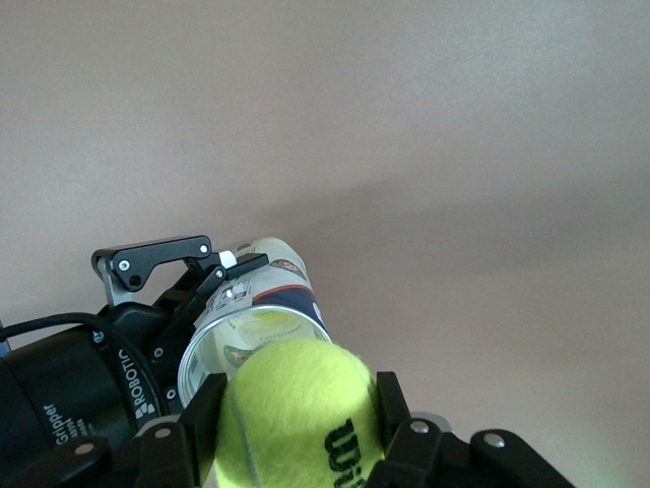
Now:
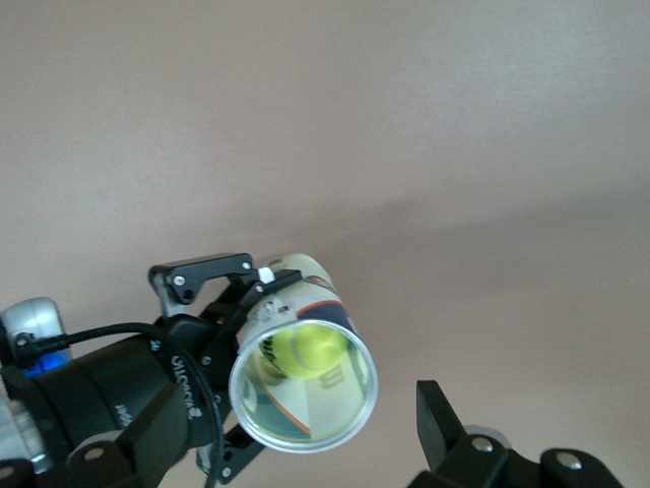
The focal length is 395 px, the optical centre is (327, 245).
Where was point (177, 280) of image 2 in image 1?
[121, 264]
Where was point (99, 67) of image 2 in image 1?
[49, 40]
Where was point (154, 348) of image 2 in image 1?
[97, 340]
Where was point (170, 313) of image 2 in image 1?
[115, 301]
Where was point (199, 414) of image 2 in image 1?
[151, 410]
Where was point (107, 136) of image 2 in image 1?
[63, 116]
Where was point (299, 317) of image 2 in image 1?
[253, 303]
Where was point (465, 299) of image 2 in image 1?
[445, 280]
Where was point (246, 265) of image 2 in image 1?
[203, 249]
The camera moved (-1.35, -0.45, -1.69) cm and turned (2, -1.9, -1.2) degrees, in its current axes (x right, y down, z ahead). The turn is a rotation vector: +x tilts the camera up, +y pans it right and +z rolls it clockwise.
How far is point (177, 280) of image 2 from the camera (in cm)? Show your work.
Same point in image 1: (121, 264)
Lens distortion: small
With the camera's turn undone = (121, 264) rotated by (-2, 1.9, 1.2) degrees = (136, 273)
Parallax in x = 136 − 177 = -41 px
Pixels from centre = 136 − 327 = -191 px
Depth = (focal length × move right − pixels from centre × move ahead) / parallax = (395 × (-1.35) − (-191) × (-1.69)) / (-41) = (-533.25 − 322.79) / (-41) = -856.04 / (-41) = 20.9 cm
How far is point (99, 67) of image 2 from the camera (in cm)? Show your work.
Same point in image 1: (49, 40)
Lens distortion: small
With the camera's turn undone = (49, 40) rotated by (-2, 1.9, 1.2) degrees = (77, 56)
Parallax in x = 77 − 99 = -22 px
Pixels from centre = 77 − 327 = -250 px
Depth = (focal length × move right − pixels from centre × move ahead) / parallax = (395 × (-1.35) − (-250) × (-1.69)) / (-22) = (-533.25 − 422.5) / (-22) = -955.75 / (-22) = 43.4 cm
